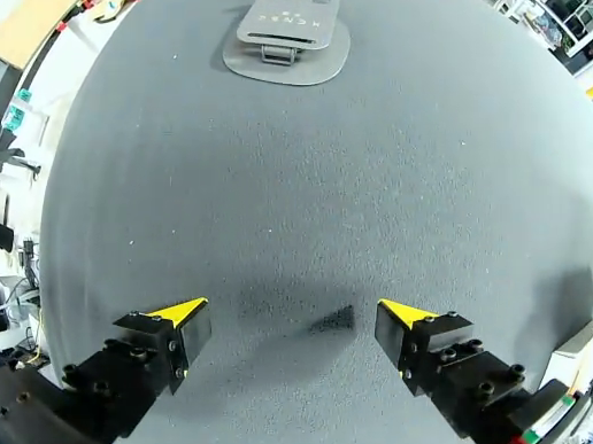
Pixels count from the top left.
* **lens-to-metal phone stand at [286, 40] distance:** 11.2 centimeters
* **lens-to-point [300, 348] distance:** 11.5 centimeters
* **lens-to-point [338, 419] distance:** 11.1 centimeters
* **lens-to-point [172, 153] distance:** 12.2 centimeters
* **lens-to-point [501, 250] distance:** 12.1 centimeters
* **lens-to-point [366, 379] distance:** 11.4 centimeters
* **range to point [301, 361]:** 11.4 centimeters
